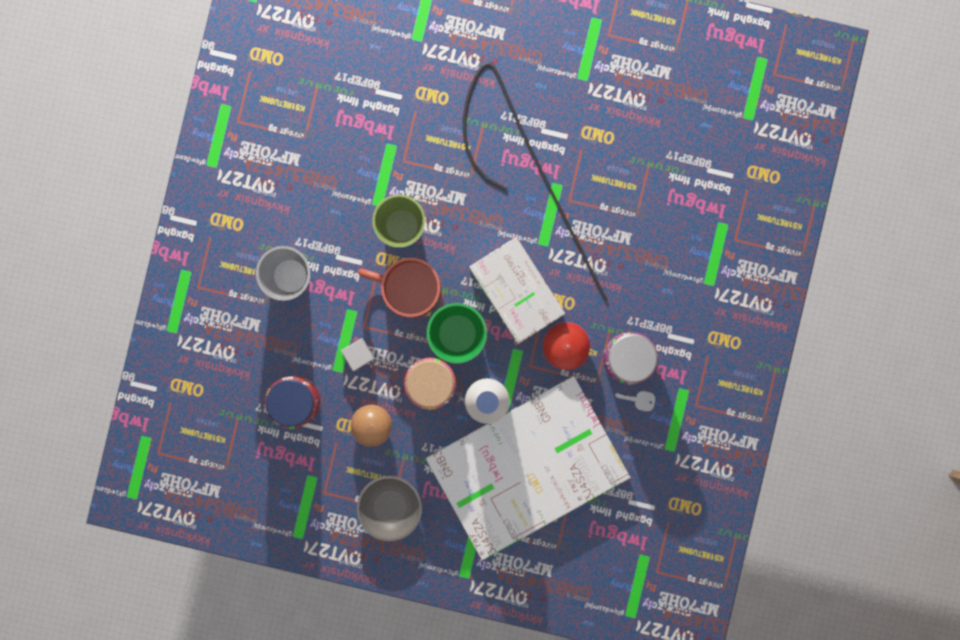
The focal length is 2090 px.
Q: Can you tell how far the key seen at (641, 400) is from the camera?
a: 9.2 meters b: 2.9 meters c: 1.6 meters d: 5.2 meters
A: b: 2.9 meters
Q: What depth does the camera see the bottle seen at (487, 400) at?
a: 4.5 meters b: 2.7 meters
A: b: 2.7 meters
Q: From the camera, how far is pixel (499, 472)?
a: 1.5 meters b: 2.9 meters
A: b: 2.9 meters
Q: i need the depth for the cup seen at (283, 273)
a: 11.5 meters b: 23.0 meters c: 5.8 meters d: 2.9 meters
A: d: 2.9 meters
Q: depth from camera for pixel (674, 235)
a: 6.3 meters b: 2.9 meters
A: b: 2.9 meters
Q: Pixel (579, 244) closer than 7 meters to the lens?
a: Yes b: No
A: a: Yes
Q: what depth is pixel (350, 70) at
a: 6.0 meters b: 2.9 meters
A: b: 2.9 meters
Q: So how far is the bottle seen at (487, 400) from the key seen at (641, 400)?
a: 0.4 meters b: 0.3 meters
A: b: 0.3 meters
